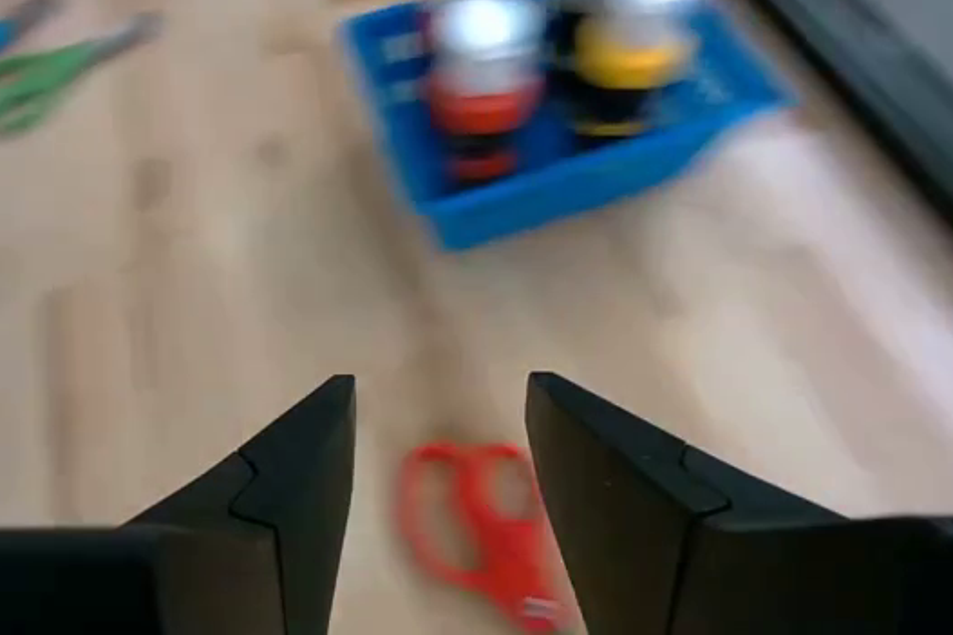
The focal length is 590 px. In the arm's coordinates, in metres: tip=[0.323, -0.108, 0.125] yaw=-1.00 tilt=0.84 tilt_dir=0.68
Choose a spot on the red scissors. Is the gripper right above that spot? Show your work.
Red scissors: at (483, 525)
Where the gripper would land: (467, 510)
Error right in the image: about 0.006 m
Error up in the image: about -0.006 m
Image right, in the arm's axes = (cos(yaw), sin(yaw)) = (cos(-1.00), sin(-1.00)) = (0.540, -0.841)
Image up, in the arm's axes = (-sin(yaw), cos(yaw)) = (0.841, 0.540)
Move = error right * image right + error up * image up = 0.006 * (0.540, -0.841) + (-0.006) * (0.841, 0.540) = (-0.002, -0.008) m
Target = tip + move = (0.323, -0.108) + (-0.002, -0.008) = (0.321, -0.116) m
Length of the move = sqrt((-0.002)^2 + (-0.008)^2) = 0.008 m
Lined up (within 0.02 m)? 0.008 < 0.02, so yes
